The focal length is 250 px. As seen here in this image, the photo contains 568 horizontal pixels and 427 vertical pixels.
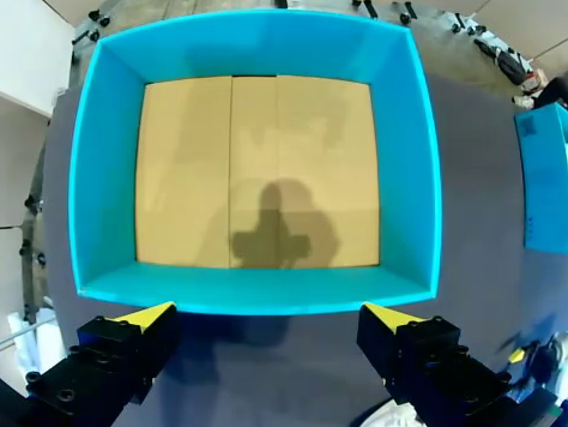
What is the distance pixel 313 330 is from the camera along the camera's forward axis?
1.143 ft

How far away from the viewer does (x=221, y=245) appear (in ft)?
1.101

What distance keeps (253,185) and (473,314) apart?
485 millimetres

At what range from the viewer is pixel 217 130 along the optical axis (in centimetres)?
33.3

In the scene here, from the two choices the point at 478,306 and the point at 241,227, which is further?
the point at 478,306

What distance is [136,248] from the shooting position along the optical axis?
0.327m

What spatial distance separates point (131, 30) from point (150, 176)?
208 mm

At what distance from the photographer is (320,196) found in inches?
13.52

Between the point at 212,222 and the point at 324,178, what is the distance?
0.164m

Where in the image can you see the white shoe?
[398, 425]

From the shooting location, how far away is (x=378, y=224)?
0.349 meters

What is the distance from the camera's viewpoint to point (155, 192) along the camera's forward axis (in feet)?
1.078

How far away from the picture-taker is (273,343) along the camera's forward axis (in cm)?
34.5

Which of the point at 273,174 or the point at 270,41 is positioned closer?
the point at 270,41

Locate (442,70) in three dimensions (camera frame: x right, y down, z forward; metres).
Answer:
(1.007, -0.883, 1.167)

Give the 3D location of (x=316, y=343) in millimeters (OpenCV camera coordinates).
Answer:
(52, 198, 349)

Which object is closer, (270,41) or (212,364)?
(270,41)

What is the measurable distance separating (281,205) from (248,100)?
0.520ft
